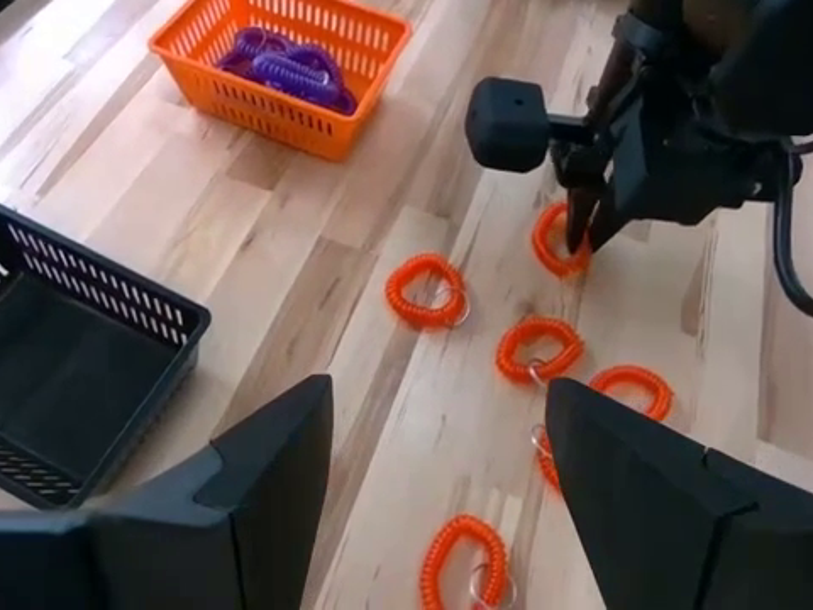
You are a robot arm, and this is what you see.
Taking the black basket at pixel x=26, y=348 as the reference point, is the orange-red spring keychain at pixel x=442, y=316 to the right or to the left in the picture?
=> Right
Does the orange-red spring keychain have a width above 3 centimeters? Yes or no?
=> Yes
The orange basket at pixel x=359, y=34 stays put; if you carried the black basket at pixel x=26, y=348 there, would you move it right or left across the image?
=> Right
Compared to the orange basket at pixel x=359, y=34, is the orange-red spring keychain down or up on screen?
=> Down
